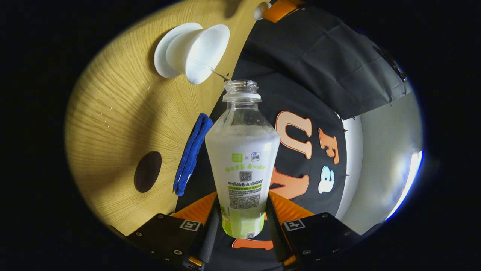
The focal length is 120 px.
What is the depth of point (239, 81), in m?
0.083
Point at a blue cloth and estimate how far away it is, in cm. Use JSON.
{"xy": [191, 153], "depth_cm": 39.3}
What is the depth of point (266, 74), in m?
0.726
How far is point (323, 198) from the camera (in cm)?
64.0
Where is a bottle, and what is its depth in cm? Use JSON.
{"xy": [242, 137], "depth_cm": 7.4}
